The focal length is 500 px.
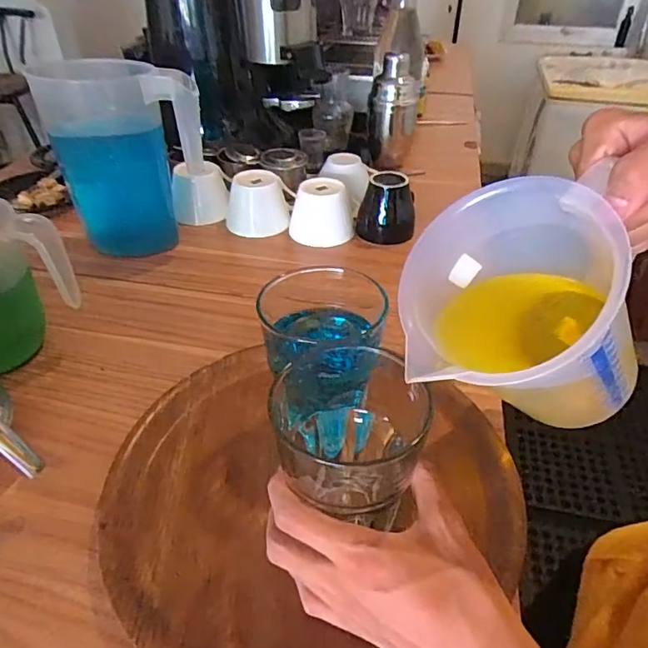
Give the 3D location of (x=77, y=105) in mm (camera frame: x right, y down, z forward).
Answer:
(-273, -241, 552)

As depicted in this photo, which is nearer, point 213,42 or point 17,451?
point 17,451

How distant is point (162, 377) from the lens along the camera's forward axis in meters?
0.471

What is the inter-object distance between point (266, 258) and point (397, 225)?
183 mm

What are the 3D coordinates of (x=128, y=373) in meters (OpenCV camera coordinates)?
(-0.185, 0.047, 0.474)

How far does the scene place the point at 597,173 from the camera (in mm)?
270

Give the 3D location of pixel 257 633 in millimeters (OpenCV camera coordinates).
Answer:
(-40, 185, 299)

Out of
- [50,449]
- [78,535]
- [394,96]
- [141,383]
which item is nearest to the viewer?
[78,535]

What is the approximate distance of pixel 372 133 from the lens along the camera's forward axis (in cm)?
84.9

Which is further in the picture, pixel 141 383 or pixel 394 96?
pixel 394 96

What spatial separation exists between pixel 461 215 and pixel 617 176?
0.084 metres

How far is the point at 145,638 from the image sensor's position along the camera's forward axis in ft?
0.942

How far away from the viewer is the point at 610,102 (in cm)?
191.0

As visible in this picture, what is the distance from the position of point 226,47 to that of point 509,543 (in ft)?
2.643

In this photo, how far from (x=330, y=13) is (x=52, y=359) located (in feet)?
3.277

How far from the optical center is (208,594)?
315 millimetres

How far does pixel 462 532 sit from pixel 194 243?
51.2 cm

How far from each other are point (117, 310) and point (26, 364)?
0.343 feet

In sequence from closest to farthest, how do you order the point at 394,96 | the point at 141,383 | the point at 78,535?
the point at 78,535 → the point at 141,383 → the point at 394,96

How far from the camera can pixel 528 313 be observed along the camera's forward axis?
1.275ft

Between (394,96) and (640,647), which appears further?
(394,96)

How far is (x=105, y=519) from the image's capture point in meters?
0.341

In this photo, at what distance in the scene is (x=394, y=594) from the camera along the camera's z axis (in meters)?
0.253
